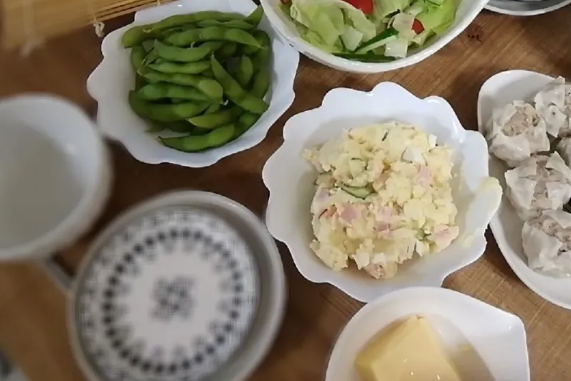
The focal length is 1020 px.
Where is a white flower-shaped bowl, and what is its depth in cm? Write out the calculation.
Position in the image: (364, 112)
Endpoints: (262, 176), (501, 194)
Size in the image = √((501 − 262)² + (194 − 176)²) = 240 px
Real size ≈ 16.1 cm
Depth = focal length × real size ÷ size in the image = 1020 × 16.1 ÷ 240 = 68.4 cm
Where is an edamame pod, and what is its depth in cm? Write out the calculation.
Position in the image: (189, 81)
Endpoints: (143, 73), (222, 90)
Size in the image = √((222 − 143)² + (90 − 73)²) = 81 px
Real size ≈ 5.6 cm
Depth = focal length × real size ÷ size in the image = 1020 × 5.6 ÷ 81 = 70.5 cm
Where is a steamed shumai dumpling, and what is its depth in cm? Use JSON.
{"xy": [559, 243], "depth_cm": 67.6}
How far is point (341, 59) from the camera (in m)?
0.73
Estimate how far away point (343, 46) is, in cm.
75.5
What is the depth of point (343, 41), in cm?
75.4
